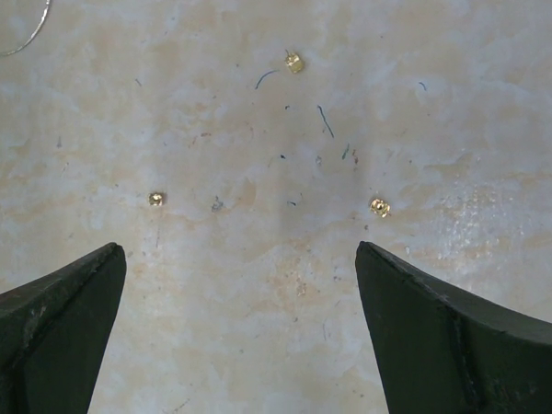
[request] For the shortest reach from an image edge to the gold stud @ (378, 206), should the arm enter from the right or left edge?
[reply] right
[request] Were the gold stud moved across to the gripper's other side, would it appear left of the gripper in the image?
[reply] yes
